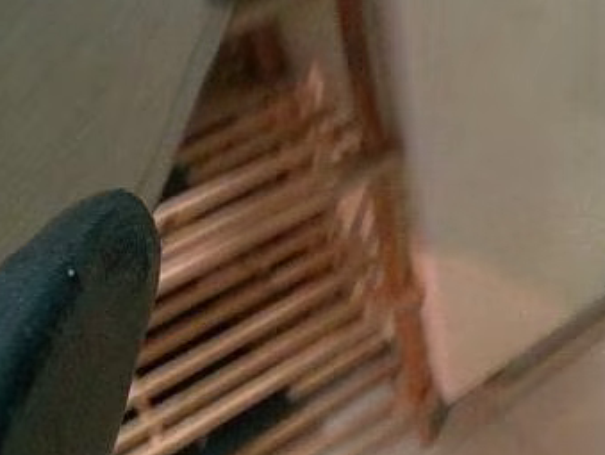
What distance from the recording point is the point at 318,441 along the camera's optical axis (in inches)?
33.67

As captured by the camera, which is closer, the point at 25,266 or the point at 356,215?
the point at 25,266

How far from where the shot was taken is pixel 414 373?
0.849 meters

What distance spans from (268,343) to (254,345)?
16mm

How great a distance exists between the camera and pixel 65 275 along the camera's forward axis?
0.074 meters

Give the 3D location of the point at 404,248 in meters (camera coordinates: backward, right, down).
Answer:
(-0.713, 0.100, 0.020)

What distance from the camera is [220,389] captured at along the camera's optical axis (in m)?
0.750

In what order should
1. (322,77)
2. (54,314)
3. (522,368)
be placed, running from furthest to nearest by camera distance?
(522,368)
(322,77)
(54,314)

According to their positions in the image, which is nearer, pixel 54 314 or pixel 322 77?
pixel 54 314

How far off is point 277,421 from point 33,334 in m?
0.782

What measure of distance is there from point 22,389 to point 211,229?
0.524 meters

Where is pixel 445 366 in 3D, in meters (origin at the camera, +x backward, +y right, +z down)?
(-0.828, 0.161, 0.156)

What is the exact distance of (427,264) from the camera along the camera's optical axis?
28.43 inches

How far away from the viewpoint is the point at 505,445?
0.836 meters

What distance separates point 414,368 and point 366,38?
1.405ft

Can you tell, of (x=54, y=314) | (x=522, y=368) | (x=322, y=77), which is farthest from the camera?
(x=522, y=368)

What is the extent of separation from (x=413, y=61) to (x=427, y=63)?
0.048 feet

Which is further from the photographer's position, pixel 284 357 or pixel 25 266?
pixel 284 357

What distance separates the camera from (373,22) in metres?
0.540

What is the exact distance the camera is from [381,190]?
664 millimetres

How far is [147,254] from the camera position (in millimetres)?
100

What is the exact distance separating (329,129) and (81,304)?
1.947 feet

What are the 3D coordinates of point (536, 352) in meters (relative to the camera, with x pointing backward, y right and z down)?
(-0.898, 0.288, 0.154)
